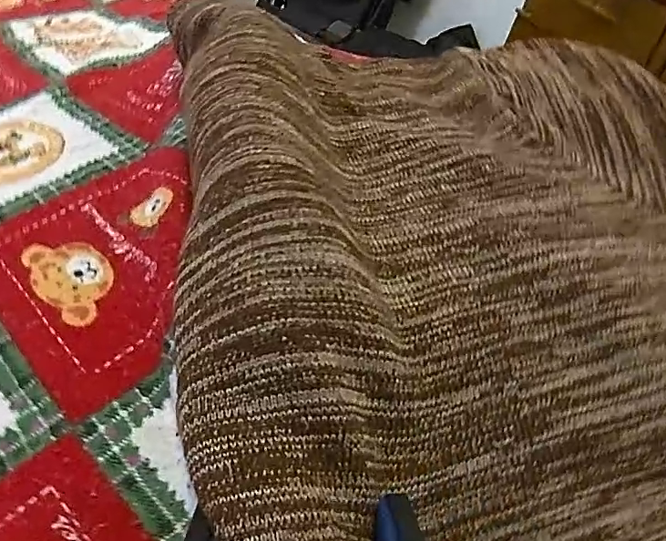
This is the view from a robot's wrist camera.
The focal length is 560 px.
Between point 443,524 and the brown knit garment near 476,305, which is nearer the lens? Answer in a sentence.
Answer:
The brown knit garment near 476,305 and point 443,524 differ in depth, and the closer of them is point 443,524.
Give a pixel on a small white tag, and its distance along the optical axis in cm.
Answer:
I don't see any small white tag in this image.
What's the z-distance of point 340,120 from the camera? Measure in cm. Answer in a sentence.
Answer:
The distance between the lens and point 340,120 is 20.2 cm.
